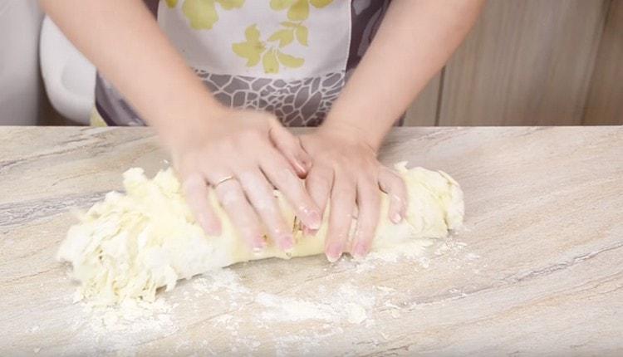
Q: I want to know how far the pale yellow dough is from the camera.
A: 1.187 m
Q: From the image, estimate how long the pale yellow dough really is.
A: 0.420 m
